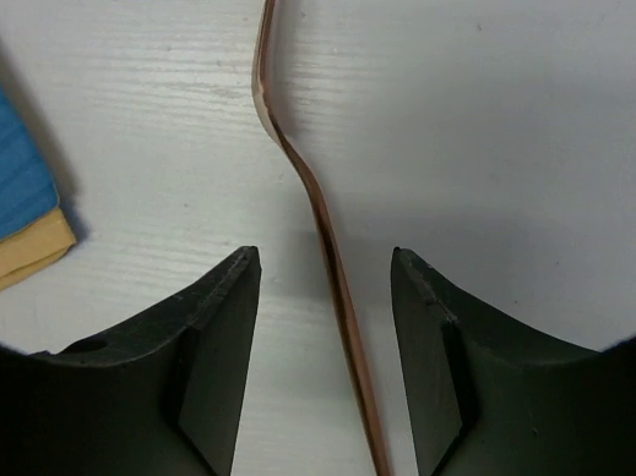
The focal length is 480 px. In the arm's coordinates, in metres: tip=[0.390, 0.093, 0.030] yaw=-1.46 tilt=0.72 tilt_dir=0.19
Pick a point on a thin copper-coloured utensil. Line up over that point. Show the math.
Thin copper-coloured utensil: pixel (318, 202)
Where the gripper would land: (329, 239)
Error right in the picture ~ -0.004 m
Error up in the picture ~ 0.012 m
Picture right, in the arm's axes = (cos(yaw), sin(yaw)) = (cos(-1.46), sin(-1.46)) = (0.111, -0.994)
Picture up, in the arm's axes = (-sin(yaw), cos(yaw)) = (0.994, 0.111)
Move = error right * picture right + error up * picture up = -0.004 * (0.111, -0.994) + 0.012 * (0.994, 0.111) = (0.011, 0.005) m
Target = tip + move = (0.390, 0.093) + (0.011, 0.005) = (0.401, 0.098) m
Distance to move = sqrt(0.011**2 + 0.005**2) = 0.012 m
Lined up before moving (within 0.02 m)? 0.012 < 0.02, so yes
